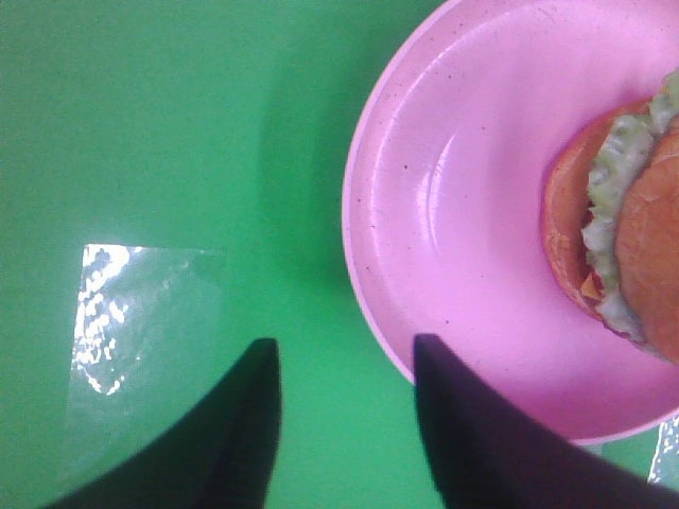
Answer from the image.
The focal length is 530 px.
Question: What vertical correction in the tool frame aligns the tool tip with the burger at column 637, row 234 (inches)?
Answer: 0.2 up

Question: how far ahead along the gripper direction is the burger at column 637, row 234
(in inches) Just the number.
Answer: 2.8

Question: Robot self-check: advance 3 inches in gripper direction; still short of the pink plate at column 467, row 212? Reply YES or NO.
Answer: YES

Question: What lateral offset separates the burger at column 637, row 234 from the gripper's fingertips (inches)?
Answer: 4.2 right

